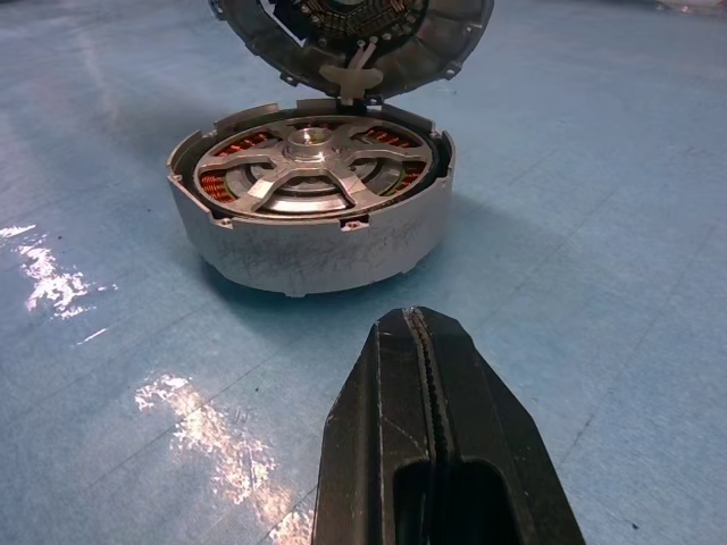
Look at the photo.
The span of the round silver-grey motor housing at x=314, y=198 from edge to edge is 10 centimeters.
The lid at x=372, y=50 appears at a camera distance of 18 centimeters.
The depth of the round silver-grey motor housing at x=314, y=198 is 15 centimeters.
